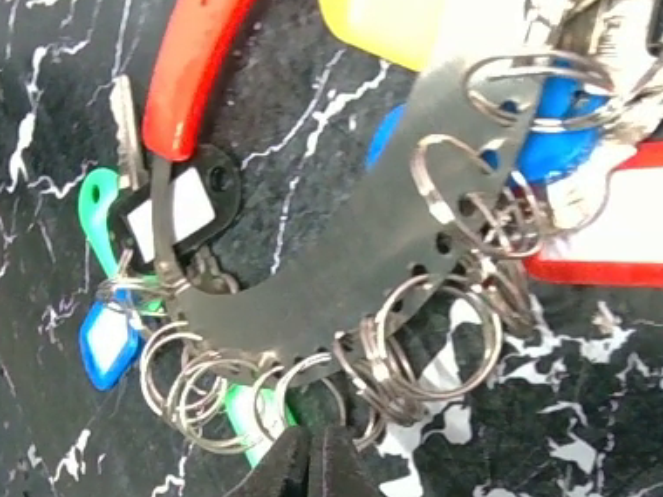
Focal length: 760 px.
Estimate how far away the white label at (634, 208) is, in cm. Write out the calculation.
Physical span: about 1.4 cm
Endpoints: (634, 170), (634, 262)
Span in pixels = 262 - 170 = 92 px
Distance from the camera = focal length * physical span / span in pixels = 760 * 1.4 / 92 = 11.6 cm
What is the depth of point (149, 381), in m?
0.219
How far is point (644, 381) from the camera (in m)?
0.122
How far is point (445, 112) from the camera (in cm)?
12.7
